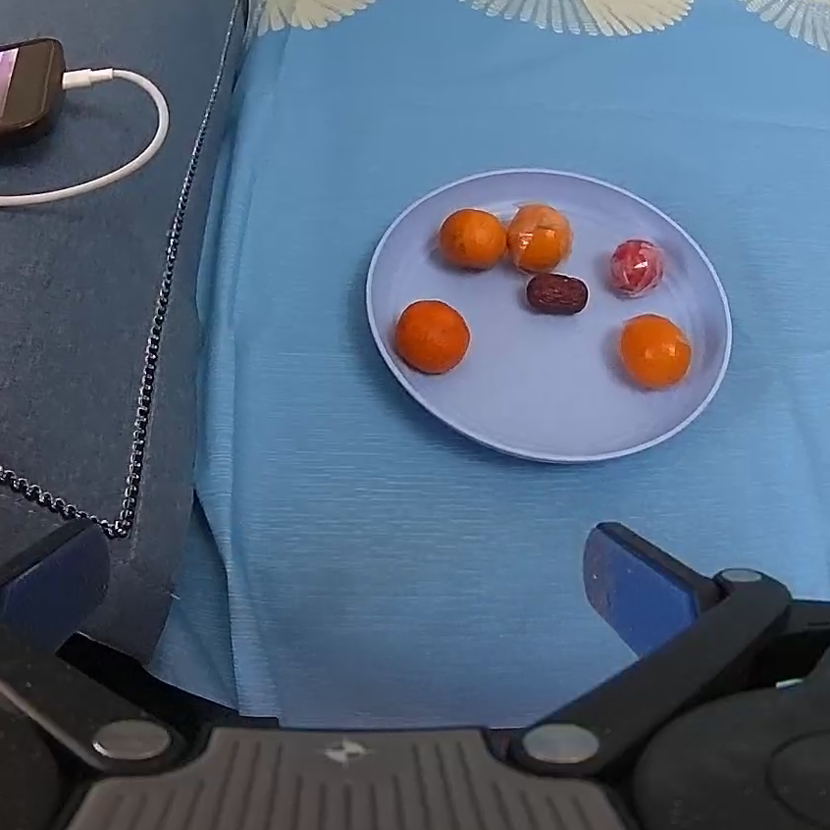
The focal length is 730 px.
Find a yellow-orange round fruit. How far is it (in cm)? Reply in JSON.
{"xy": [433, 336], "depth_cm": 36.8}
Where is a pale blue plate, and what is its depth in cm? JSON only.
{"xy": [543, 389], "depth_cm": 37.4}
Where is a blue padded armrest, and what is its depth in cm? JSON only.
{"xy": [29, 336], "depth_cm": 26.2}
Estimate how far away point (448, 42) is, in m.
0.57
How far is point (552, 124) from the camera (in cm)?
50.8
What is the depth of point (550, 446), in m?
0.35
